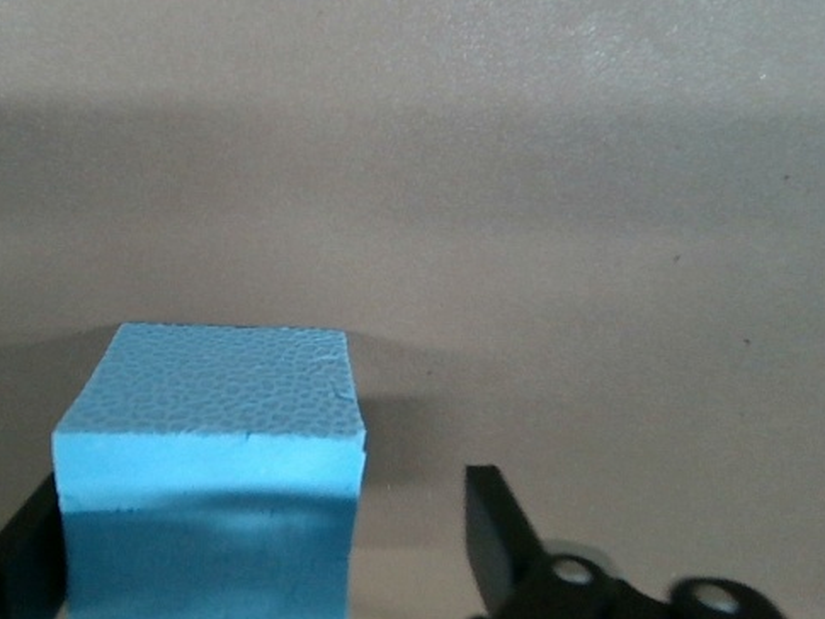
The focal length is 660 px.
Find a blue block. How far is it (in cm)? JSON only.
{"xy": [208, 451], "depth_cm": 12.2}
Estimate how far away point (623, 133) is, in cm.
16.8
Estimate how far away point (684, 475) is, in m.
0.194
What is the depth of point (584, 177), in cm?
17.1
